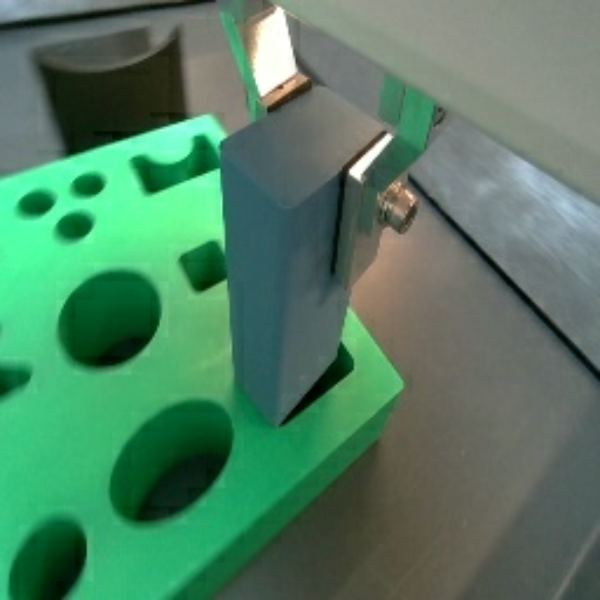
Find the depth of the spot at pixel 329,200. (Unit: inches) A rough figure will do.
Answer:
5 inches
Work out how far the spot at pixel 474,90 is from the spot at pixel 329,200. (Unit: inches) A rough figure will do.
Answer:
2 inches
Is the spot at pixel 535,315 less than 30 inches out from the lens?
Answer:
Yes
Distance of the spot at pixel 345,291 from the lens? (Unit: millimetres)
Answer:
161 millimetres
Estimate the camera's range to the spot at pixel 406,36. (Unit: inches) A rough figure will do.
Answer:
3 inches
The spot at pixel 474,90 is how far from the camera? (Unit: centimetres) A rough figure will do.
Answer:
6 centimetres
